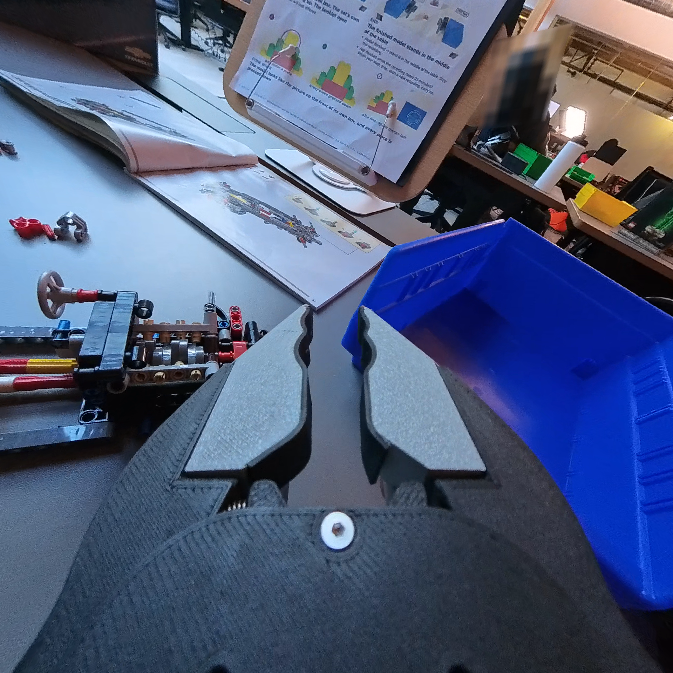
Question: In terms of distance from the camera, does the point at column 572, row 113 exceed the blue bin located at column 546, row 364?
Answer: Yes.

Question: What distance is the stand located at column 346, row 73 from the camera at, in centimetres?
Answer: 37.5

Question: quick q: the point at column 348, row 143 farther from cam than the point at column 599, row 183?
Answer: No.

